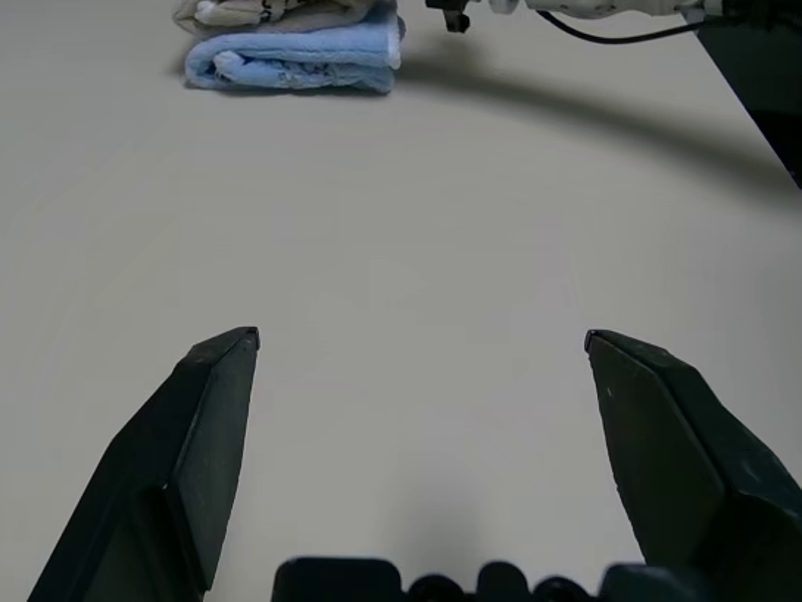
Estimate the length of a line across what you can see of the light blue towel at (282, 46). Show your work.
Actual size ≈ 14.7 cm
Edge pixels: (194, 46), (399, 46)
Apparent size = 399 − 194 = 205 px
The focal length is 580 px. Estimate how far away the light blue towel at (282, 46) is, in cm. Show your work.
Depth = focal length × actual size / apparent size = 580 × 14.7 / 205 = 41.6 cm
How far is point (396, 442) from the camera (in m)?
0.205
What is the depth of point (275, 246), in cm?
28.1
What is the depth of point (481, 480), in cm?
19.7
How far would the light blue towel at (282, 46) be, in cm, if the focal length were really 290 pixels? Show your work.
Depth = focal length × actual size / apparent size = 290 × 14.7 / 205 = 20.8 cm
